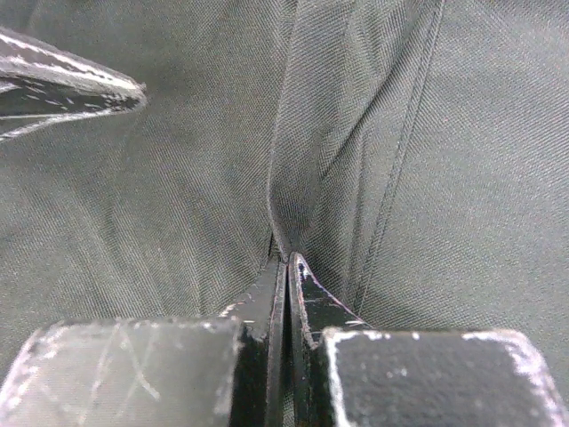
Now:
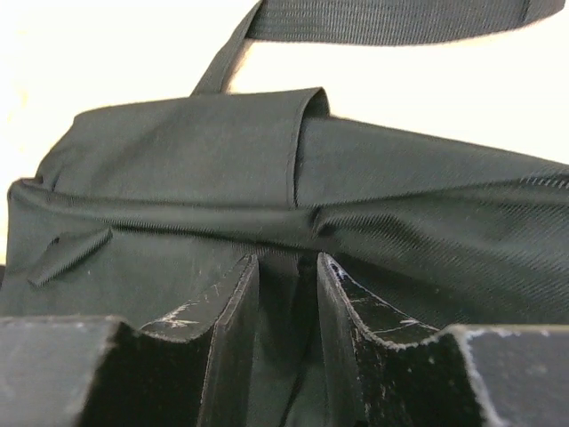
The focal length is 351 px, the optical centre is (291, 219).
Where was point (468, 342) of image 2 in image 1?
on the gripper
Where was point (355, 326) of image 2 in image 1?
on the gripper
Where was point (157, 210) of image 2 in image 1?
out of view
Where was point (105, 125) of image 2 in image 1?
out of view
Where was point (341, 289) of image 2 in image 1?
on the gripper
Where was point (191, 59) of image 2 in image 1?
out of view
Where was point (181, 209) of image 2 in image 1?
out of view
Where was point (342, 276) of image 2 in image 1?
on the gripper
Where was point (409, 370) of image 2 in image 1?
on the gripper
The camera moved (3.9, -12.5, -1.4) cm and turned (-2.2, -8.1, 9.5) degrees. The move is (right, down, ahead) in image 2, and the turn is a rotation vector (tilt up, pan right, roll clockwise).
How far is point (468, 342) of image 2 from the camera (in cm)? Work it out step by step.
Match in image 1: it moves with the camera, so can't triangulate
Estimated depth ≈ 3.2 cm
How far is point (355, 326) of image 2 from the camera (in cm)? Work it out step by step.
Match in image 1: it moves with the camera, so can't triangulate
Estimated depth ≈ 7.4 cm
